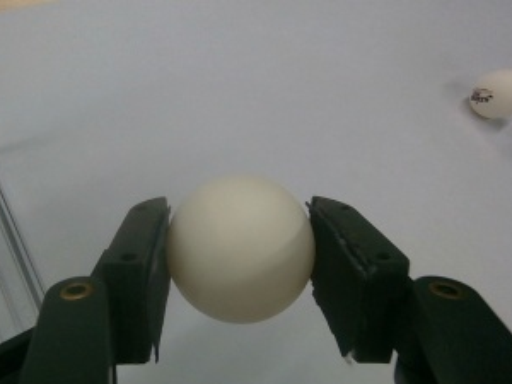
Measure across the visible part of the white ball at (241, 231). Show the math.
Real span: about 3.6 cm
Edge pixels: (241, 176), (241, 321)
Apparent span = 321 - 176 = 145 px
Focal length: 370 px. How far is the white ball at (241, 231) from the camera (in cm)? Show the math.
Depth = focal length * real span / apparent span = 370 * 3.6 / 145 = 9.2 cm
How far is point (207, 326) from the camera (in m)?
0.20
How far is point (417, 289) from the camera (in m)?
0.07
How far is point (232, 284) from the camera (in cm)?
8.5
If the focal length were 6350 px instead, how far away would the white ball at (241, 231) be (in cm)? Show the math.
Depth = focal length * real span / apparent span = 6350 * 3.6 / 145 = 157.7 cm
